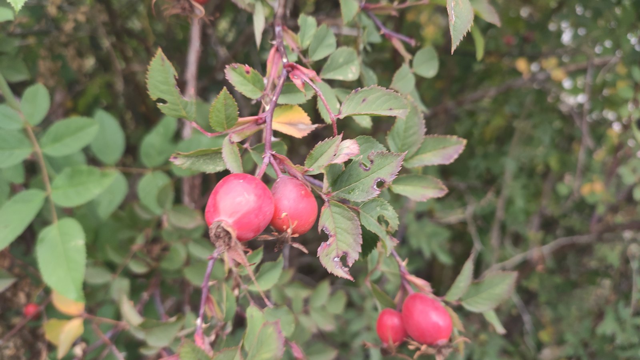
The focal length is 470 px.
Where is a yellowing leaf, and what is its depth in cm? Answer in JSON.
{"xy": [292, 121], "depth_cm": 15.5}
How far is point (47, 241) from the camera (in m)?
0.184
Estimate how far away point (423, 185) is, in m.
0.176
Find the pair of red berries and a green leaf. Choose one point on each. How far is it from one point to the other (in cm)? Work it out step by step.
Pair of red berries: pixel (261, 205), depth ~ 12.4 cm
Green leaf: pixel (63, 257), depth ~ 17.9 cm
Gap in the image plane ~ 8.5 cm
Depth gap = 17.9 - 12.4 = 5.5 cm
Straight-line distance = sqrt(gap in the image plane**2 + depth gap**2) = sqrt(8.5**2 + 5.5**2) = 10.1 cm
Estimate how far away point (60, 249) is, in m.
0.181
